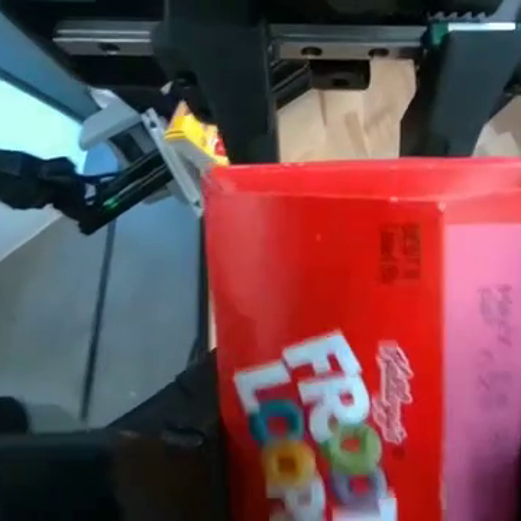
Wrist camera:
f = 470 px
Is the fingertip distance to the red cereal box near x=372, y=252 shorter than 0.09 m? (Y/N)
Y
